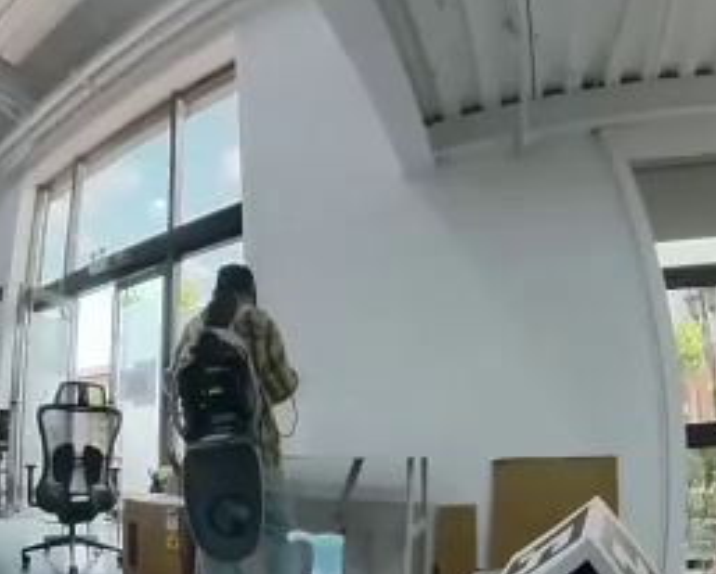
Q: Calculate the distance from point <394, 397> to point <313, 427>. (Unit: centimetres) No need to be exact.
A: Close to 49cm.
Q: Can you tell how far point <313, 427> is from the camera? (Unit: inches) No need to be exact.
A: Looks like 95in.
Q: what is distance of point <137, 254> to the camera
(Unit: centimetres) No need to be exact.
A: I'd estimate 355cm.
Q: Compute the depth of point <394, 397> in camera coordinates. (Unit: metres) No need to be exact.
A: It's 2.36m away.
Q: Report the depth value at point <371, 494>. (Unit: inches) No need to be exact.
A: Approximately 82in.
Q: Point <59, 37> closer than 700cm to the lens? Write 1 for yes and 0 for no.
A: 1
